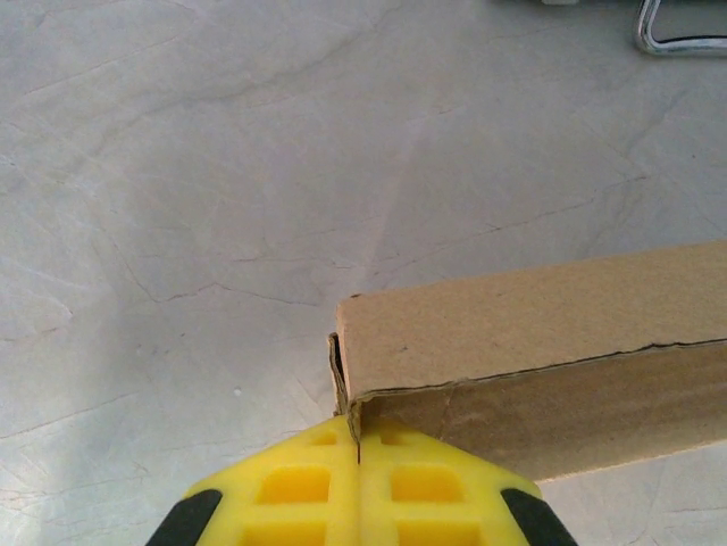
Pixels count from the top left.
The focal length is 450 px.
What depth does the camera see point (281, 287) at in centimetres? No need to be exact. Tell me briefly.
Its depth is about 25 cm.
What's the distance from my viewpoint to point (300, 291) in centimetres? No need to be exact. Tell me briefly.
25 cm or so.
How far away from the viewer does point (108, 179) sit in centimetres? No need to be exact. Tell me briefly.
It's 27 cm away.
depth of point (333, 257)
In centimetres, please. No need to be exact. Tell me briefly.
About 26 cm.
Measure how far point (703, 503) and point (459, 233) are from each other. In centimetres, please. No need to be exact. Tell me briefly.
approx 19 cm
